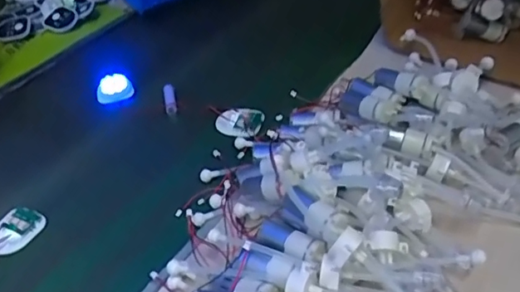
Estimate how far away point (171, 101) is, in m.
0.731
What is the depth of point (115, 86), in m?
0.759
